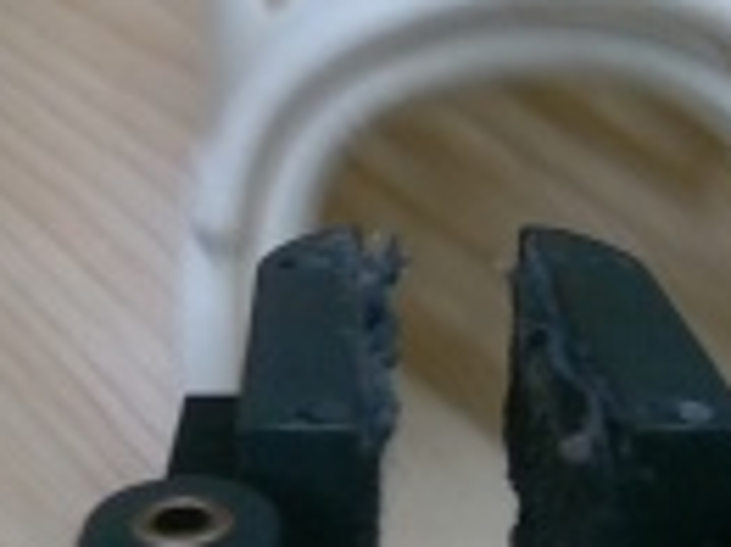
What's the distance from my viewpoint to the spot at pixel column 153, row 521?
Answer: Roughly 7cm
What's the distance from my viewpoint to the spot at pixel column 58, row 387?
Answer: Roughly 22cm
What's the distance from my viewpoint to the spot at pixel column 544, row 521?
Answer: Roughly 9cm
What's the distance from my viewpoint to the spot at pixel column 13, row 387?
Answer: Roughly 22cm
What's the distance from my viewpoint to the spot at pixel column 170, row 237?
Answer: Roughly 24cm
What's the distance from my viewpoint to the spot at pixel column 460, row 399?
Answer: Roughly 21cm
